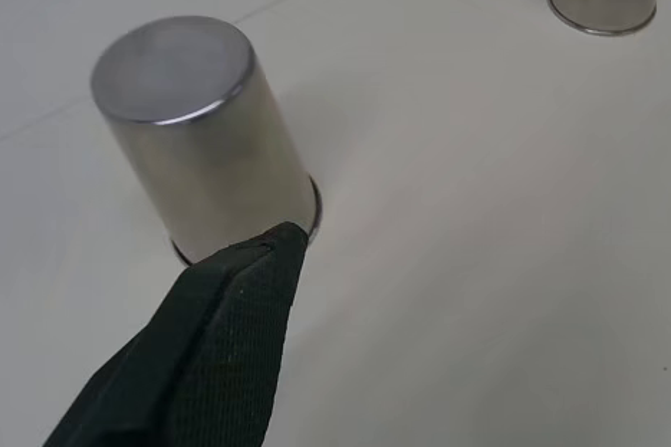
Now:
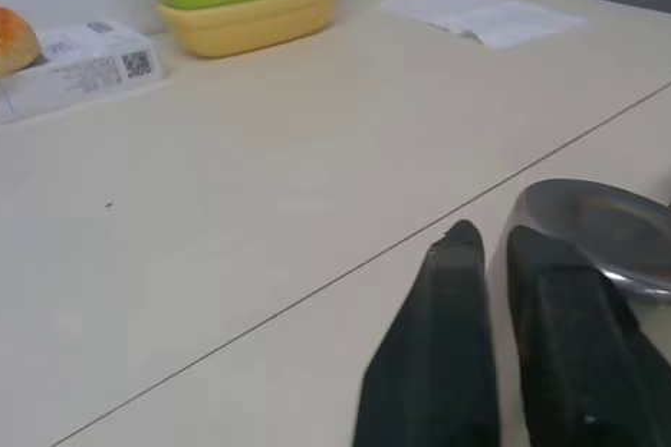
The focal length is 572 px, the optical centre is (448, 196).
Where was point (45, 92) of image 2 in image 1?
out of view
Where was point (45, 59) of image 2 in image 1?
out of view
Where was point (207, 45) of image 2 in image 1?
out of view
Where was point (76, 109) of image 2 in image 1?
out of view
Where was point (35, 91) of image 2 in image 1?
out of view
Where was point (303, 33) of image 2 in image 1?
out of view
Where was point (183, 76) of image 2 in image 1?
out of view
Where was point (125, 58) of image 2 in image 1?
out of view
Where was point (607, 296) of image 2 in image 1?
on the gripper
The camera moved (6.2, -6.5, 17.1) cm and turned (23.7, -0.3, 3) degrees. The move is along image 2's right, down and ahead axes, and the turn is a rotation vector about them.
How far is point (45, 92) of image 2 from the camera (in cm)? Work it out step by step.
Same point in image 1: out of view, so can't triangulate
Estimated depth: about 38.9 cm
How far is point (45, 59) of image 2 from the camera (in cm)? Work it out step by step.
Same point in image 1: out of view, so can't triangulate
Estimated depth: about 40.6 cm
